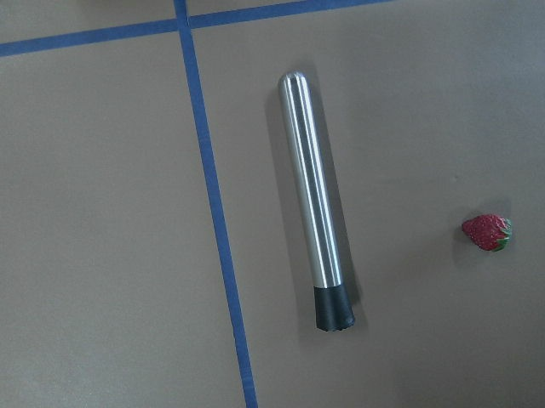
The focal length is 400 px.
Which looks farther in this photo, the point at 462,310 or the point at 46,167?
the point at 462,310

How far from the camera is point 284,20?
32.0 cm

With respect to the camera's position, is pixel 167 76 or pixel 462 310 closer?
pixel 167 76

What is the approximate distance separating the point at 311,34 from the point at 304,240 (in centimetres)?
17.0

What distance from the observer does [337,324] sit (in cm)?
31.8

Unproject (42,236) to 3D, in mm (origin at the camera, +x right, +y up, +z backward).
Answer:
(-186, -25, -318)

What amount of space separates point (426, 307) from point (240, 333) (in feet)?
0.54

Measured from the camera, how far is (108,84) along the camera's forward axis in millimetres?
313

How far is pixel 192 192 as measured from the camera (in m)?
0.32

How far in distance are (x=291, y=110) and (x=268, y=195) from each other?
7.1 cm

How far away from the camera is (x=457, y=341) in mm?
351

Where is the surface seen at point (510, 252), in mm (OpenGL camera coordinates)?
(209, -40, -348)

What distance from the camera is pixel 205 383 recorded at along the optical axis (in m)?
0.34

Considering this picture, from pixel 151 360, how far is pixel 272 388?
105 mm

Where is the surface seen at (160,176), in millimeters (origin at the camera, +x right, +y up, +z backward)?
(-91, 24, -322)

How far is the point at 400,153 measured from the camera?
335mm

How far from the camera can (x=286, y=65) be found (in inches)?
12.69

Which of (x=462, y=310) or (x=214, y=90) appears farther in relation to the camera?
(x=462, y=310)

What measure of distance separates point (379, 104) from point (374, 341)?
20.3 centimetres

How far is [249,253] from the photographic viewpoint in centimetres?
33.2

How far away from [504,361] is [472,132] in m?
0.21
